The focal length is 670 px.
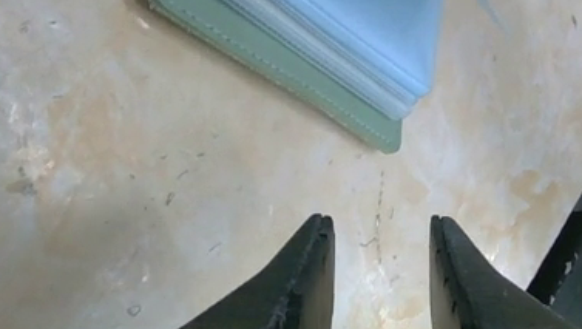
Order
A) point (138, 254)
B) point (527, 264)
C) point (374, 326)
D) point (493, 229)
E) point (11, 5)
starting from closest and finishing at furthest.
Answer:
1. point (11, 5)
2. point (138, 254)
3. point (374, 326)
4. point (493, 229)
5. point (527, 264)

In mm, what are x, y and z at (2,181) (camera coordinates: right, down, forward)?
(-60, 3, 149)

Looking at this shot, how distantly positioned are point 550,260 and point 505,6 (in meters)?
0.14

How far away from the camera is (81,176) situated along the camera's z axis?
16.1 cm

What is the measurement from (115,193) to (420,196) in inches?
4.90

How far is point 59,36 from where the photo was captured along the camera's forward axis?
0.515ft

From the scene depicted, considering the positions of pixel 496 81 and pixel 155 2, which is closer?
pixel 155 2

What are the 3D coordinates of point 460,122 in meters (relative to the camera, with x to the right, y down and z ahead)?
(0.071, -0.017, 0.271)

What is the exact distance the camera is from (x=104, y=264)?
0.17 m

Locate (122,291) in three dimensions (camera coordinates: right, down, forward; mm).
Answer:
(-40, 30, 168)

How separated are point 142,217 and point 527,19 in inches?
8.76

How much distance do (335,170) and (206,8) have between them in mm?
71

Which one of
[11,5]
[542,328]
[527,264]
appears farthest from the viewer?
[527,264]

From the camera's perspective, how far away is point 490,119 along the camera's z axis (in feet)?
0.94

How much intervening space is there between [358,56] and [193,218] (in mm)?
69

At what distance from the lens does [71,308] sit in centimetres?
16.0

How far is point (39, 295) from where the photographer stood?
15.5 centimetres

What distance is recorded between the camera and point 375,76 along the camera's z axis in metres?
0.21

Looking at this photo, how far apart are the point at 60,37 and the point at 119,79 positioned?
1.7cm

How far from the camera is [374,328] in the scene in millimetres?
233

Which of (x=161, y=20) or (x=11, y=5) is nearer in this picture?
(x=11, y=5)

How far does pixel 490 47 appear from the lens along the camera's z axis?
0.29 metres

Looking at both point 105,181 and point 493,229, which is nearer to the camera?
point 105,181
